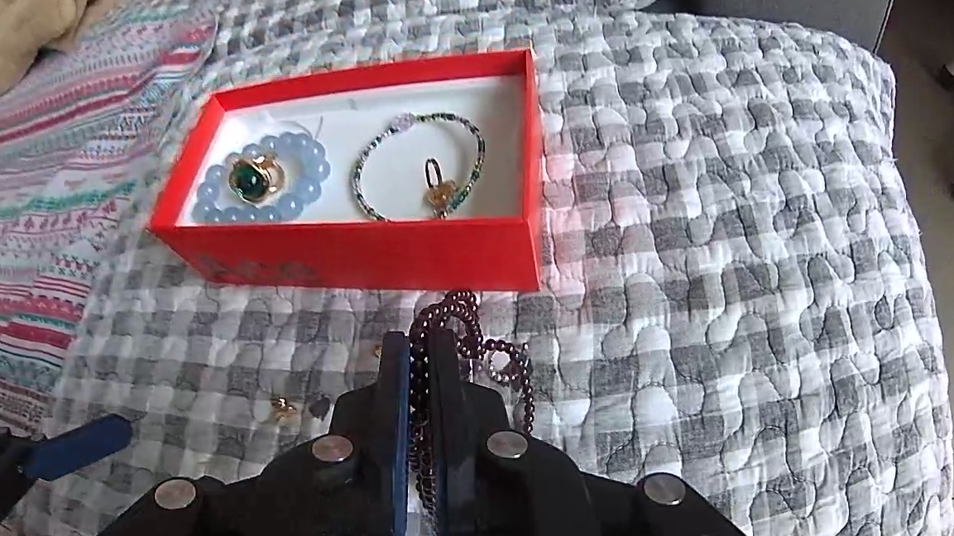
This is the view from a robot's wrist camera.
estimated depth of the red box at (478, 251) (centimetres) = 19
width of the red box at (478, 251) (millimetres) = 108
